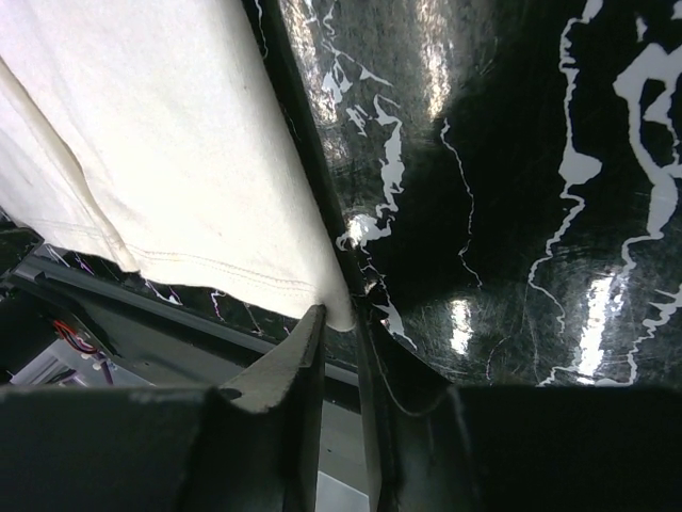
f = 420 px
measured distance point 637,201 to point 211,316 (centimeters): 20.3
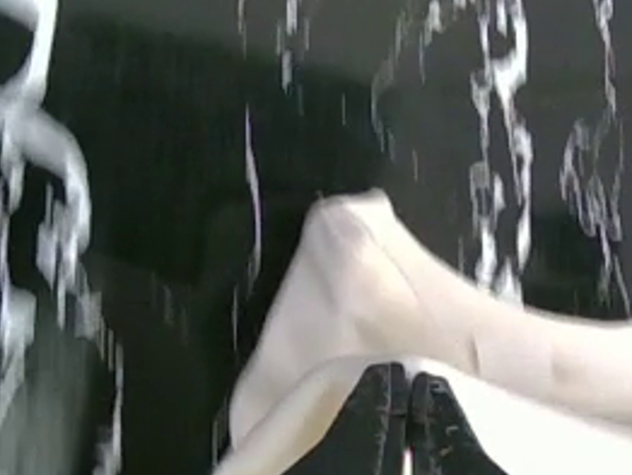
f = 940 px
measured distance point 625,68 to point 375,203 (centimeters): 11.2
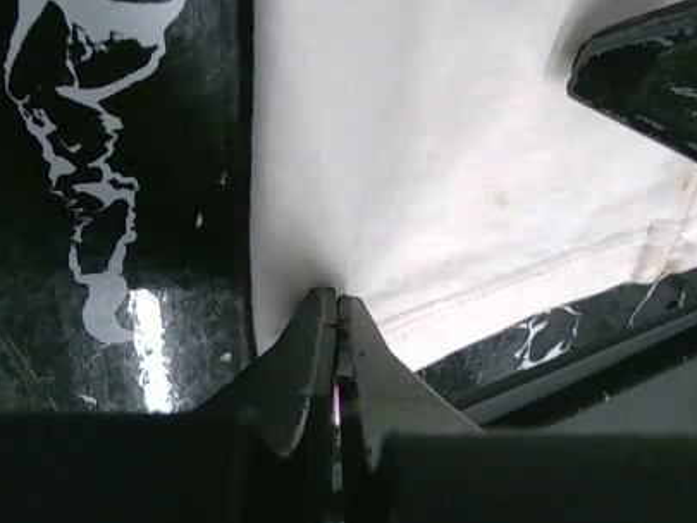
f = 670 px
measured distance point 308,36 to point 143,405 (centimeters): 8.7
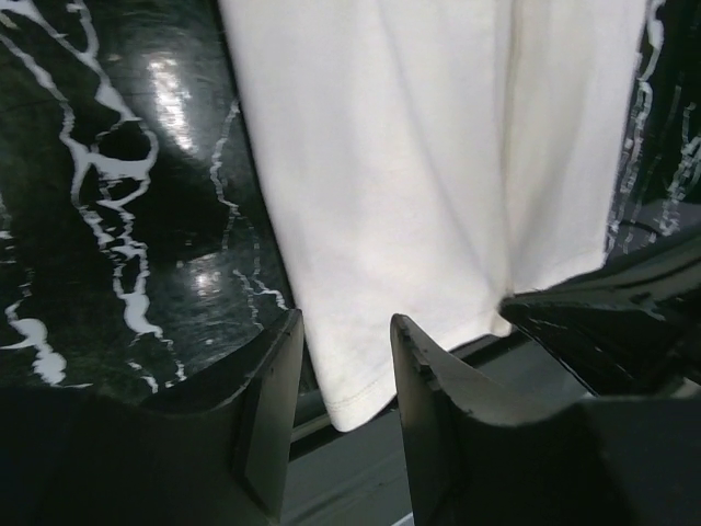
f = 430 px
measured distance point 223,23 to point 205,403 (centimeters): 12.6
